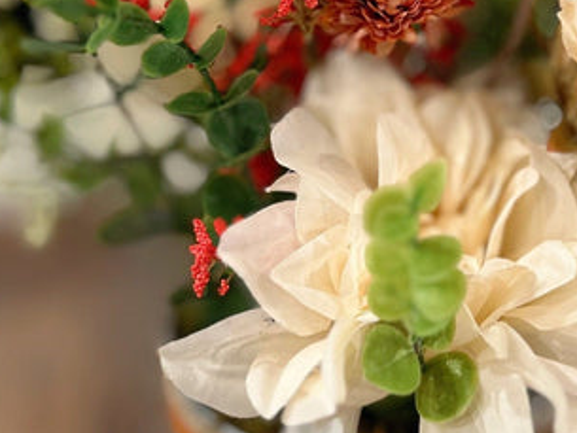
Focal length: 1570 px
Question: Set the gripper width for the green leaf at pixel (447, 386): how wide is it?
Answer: 16 millimetres.

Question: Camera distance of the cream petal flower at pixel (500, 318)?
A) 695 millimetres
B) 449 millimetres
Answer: B)

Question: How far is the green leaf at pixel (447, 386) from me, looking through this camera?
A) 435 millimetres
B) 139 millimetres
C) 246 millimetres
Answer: A)

